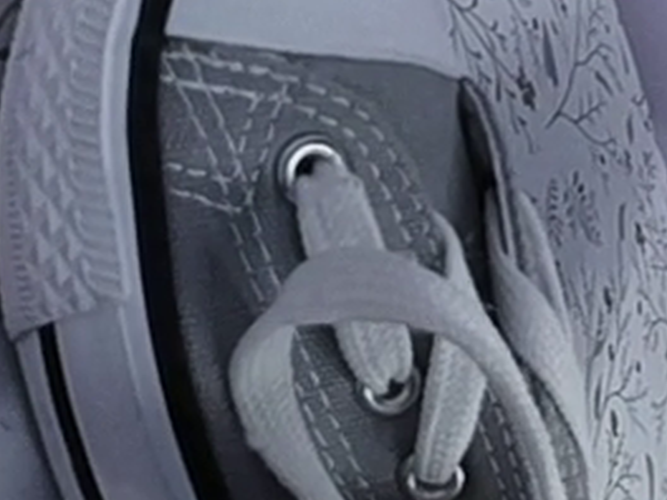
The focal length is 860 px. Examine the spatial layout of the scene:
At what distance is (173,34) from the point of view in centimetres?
10.3

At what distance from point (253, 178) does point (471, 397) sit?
4.3 cm

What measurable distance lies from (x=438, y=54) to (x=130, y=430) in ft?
0.25

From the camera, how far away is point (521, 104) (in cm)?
31.5

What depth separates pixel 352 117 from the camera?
0.380 ft

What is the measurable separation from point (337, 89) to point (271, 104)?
0.036ft

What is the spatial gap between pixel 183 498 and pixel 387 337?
0.04 m

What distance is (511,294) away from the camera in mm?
127

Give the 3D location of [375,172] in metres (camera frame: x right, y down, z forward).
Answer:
(0.006, -0.010, 0.116)

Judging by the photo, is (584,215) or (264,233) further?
(584,215)

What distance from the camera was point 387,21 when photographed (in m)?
0.13

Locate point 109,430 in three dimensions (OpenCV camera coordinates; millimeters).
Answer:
(-27, 22, 101)

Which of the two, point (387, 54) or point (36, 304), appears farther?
point (387, 54)

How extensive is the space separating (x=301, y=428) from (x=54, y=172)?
44 mm

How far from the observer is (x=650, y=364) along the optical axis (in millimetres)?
416

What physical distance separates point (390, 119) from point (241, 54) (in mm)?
24

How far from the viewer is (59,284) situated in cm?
10.1

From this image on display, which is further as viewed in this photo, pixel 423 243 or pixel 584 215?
pixel 584 215

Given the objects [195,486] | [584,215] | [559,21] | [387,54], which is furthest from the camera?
[559,21]

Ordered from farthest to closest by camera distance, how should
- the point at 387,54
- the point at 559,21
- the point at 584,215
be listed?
the point at 559,21 → the point at 584,215 → the point at 387,54

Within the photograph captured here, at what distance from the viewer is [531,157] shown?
31.3 cm

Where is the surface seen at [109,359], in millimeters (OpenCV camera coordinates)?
(-26, 13, 99)

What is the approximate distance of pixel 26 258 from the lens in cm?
10.3
